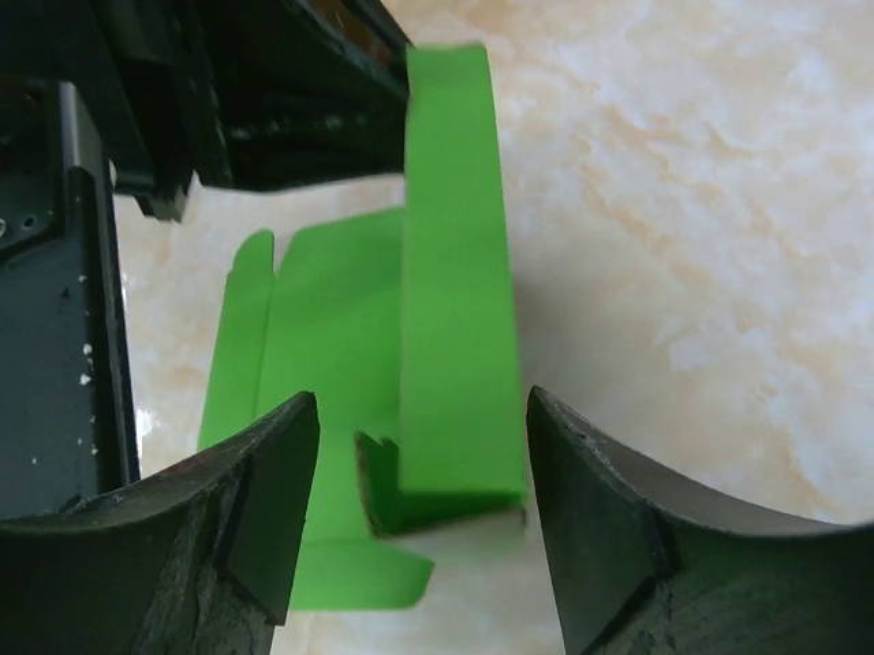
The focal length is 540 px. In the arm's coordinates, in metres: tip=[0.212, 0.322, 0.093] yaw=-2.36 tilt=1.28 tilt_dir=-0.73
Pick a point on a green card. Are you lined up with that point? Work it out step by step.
Green card: pixel (384, 314)
Spot straight below the gripper: (423, 404)
Gap right in the picture ≈ -0.032 m
Gap up in the picture ≈ 0.061 m
Picture right, in the arm's axes = (cos(yaw), sin(yaw)) = (cos(-2.36), sin(-2.36)) = (-0.710, -0.704)
Picture up, in the arm's axes = (-sin(yaw), cos(yaw)) = (0.704, -0.710)
Move = gap right × picture right + gap up × picture up = -0.032 × (-0.710, -0.704) + 0.061 × (0.704, -0.710) = (0.066, -0.021) m
New position = tip + move = (0.212, 0.322) + (0.066, -0.021) = (0.278, 0.301) m
Length of the move = √(0.066² + (-0.021)²) = 0.069 m
Lined up (within 0.02 m)? 0.069 ≥ 0.02, so no
